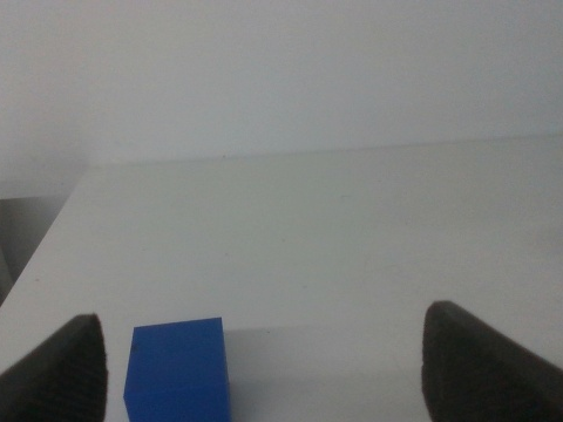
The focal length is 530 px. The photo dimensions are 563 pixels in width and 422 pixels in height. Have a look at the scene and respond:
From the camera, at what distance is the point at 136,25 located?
1.882 ft

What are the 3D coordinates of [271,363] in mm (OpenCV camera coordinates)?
(-7, 100, 348)

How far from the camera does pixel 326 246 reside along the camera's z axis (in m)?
0.471

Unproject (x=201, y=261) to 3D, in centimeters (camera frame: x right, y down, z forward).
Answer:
(-7.0, 4.5, 46.0)

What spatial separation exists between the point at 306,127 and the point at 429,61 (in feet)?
0.508

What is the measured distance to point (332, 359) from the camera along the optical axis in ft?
1.144

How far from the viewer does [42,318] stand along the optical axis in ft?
1.314

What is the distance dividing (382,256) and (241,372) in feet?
0.563

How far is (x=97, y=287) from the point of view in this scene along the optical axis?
1.421 feet

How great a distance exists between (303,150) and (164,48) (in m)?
0.202

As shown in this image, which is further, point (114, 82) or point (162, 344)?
point (114, 82)

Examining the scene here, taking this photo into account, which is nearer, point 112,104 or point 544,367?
point 544,367

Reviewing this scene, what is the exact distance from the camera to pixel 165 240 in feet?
1.623

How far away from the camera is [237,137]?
644 mm

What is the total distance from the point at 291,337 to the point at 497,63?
1.389 ft

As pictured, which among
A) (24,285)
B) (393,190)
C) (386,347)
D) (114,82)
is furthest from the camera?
(114,82)

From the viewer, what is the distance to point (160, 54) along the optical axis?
59.1 centimetres
